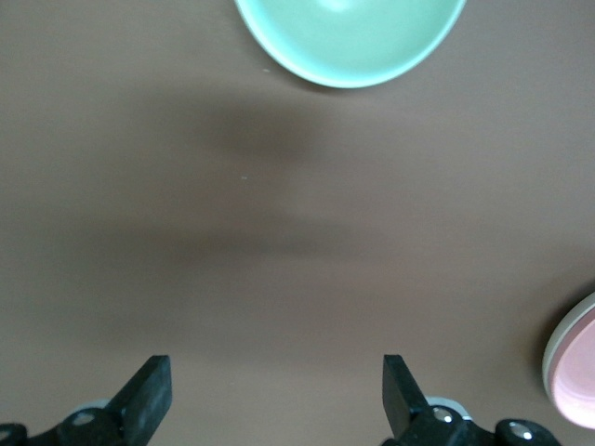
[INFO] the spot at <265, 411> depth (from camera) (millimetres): 399
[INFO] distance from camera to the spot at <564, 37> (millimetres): 265
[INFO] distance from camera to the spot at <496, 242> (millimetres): 331
